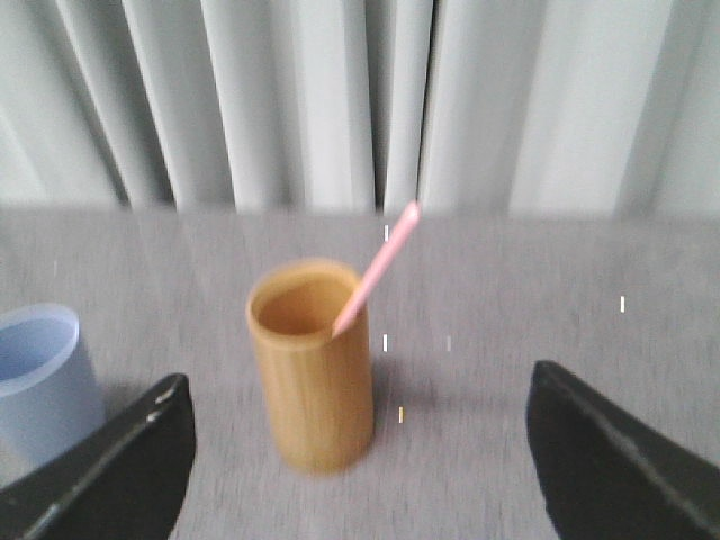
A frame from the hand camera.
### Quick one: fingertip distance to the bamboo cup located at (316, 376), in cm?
That's about 22.9 centimeters.

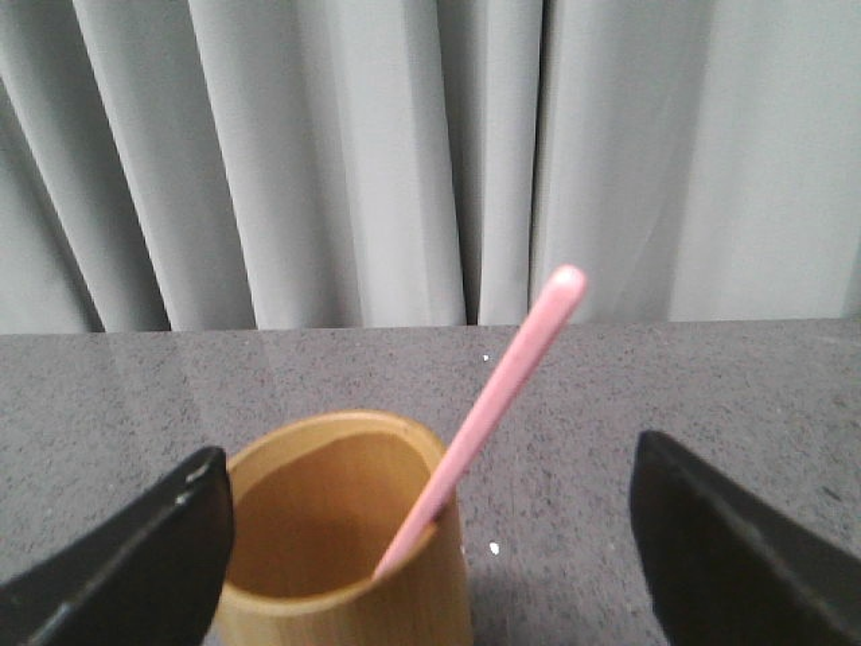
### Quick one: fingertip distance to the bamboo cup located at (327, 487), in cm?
That's about 13.3 centimeters.

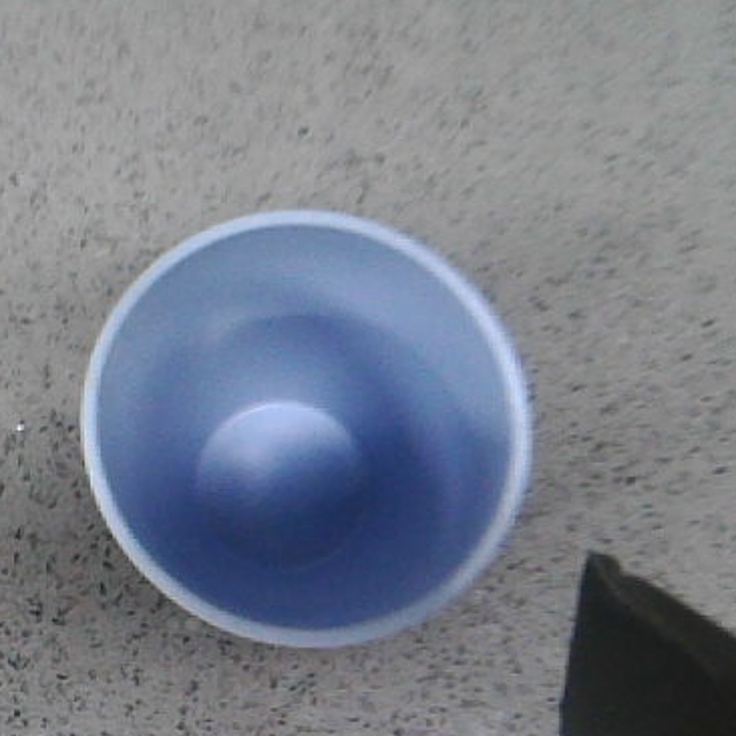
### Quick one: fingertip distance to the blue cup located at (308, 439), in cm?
That's about 16.5 centimeters.

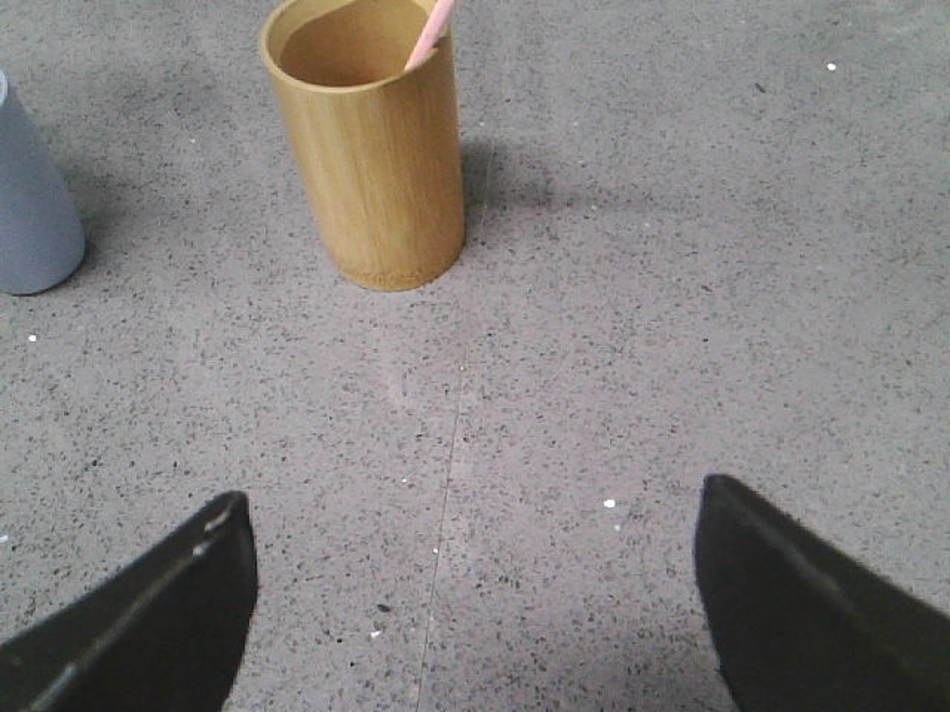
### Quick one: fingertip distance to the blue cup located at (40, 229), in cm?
That's about 34.9 centimeters.

